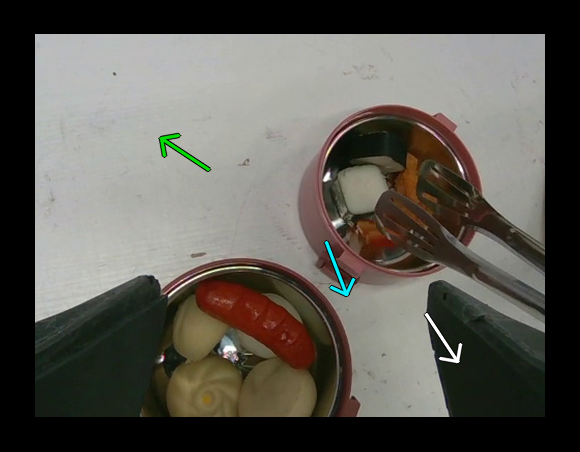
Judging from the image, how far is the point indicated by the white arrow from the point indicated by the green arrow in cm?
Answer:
I get 34 cm.
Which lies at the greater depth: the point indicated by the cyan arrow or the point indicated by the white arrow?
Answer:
The point indicated by the cyan arrow.
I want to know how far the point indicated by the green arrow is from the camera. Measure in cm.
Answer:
About 40 cm.
